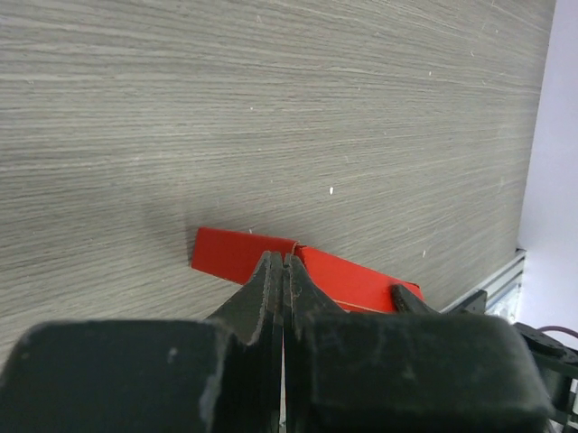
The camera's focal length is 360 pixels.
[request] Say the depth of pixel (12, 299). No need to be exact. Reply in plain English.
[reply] The camera is 6 inches from pixel (12, 299).
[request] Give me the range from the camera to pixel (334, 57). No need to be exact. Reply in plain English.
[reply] Its depth is about 10 inches.
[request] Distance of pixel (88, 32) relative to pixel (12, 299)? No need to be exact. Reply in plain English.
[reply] Straight line: 5 inches.
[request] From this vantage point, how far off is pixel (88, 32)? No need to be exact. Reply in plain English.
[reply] It's about 6 inches away.
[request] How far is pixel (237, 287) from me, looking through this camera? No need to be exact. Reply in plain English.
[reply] Estimated at 9 inches.
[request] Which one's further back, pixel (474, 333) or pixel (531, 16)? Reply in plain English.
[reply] That's pixel (531, 16).
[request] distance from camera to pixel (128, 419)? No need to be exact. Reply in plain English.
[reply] About 1 inch from the camera.
